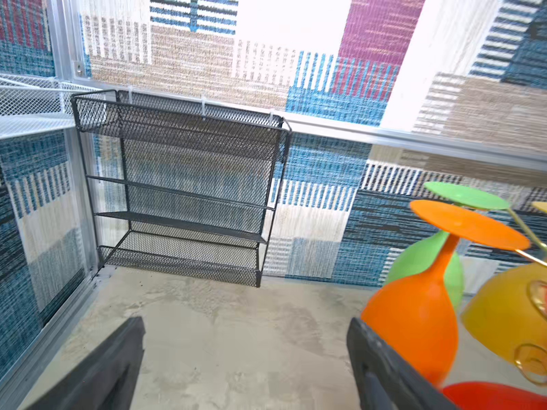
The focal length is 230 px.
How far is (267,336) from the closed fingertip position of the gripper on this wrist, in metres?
0.423

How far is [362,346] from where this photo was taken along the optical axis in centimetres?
9.3

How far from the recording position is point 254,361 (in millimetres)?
419

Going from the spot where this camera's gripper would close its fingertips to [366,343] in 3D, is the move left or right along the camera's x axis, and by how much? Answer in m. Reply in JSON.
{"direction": "right", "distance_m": 0.046}

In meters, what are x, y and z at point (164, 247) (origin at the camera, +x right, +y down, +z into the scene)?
(-0.273, 0.100, 0.543)

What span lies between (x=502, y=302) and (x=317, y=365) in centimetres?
28.6

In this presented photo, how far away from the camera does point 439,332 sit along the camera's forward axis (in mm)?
223

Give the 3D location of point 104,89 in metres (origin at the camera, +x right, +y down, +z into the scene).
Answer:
(-0.316, -0.203, 0.387)

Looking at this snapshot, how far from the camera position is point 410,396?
70mm

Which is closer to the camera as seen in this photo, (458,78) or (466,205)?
(466,205)

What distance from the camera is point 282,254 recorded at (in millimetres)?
640

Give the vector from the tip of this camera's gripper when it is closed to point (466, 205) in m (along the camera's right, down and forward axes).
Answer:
(0.208, -0.048, 0.169)

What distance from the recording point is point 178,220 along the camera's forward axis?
516 mm

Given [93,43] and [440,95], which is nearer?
[93,43]

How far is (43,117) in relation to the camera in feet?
0.931

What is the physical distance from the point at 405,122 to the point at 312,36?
270mm

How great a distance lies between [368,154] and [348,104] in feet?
0.404

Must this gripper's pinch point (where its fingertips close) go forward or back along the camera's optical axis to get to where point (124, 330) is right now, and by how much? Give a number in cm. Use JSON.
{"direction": "back", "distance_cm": 1.9}

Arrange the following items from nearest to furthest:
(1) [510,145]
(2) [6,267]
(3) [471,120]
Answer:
(2) [6,267], (3) [471,120], (1) [510,145]

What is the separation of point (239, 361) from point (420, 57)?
64.3 centimetres

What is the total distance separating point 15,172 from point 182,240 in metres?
0.323

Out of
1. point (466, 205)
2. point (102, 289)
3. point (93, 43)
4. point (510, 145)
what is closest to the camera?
point (466, 205)

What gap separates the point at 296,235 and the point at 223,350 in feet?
1.015

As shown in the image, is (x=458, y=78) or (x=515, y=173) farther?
(x=515, y=173)

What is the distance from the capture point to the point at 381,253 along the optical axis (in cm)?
68.5

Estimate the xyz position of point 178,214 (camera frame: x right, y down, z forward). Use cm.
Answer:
(-22.9, 2.1, 52.1)

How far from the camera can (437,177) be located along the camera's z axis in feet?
2.020
